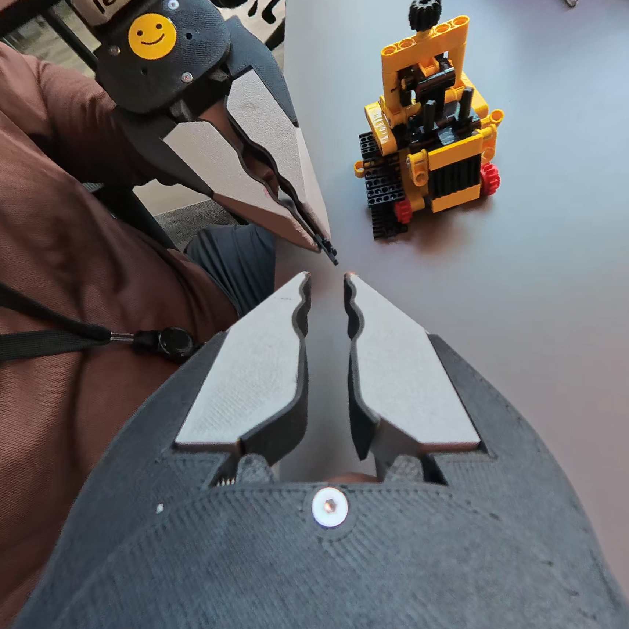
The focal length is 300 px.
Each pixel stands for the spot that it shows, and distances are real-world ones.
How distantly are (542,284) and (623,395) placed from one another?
0.181 feet

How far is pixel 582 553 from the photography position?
4.7 centimetres

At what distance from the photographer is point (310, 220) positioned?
160mm

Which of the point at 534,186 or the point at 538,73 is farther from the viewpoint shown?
the point at 538,73

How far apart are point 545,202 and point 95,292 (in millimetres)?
314

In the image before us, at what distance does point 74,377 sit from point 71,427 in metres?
0.03

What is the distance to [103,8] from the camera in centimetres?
14.7

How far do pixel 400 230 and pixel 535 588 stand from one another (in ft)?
0.53

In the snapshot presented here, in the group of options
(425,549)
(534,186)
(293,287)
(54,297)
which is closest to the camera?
(425,549)

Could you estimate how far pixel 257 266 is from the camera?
41.7cm

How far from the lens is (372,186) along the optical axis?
0.17 meters

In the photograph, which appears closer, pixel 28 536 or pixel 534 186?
pixel 534 186

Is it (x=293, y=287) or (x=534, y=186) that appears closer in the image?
(x=293, y=287)

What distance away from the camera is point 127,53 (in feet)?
0.52

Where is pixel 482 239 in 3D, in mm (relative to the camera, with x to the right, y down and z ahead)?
(94, -42, 157)

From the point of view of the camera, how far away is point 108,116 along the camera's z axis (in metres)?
0.27

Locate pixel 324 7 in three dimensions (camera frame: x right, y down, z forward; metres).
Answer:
(0.013, -0.321, 0.294)

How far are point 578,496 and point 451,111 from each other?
17.5cm

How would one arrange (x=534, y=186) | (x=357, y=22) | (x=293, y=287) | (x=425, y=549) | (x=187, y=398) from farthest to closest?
(x=357, y=22), (x=534, y=186), (x=293, y=287), (x=187, y=398), (x=425, y=549)

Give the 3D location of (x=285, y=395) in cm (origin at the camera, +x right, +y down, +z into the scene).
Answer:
(-0.7, 2.0, 7.5)

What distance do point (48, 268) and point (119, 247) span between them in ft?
0.21

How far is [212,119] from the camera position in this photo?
6.95 inches

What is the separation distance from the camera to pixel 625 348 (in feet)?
0.39
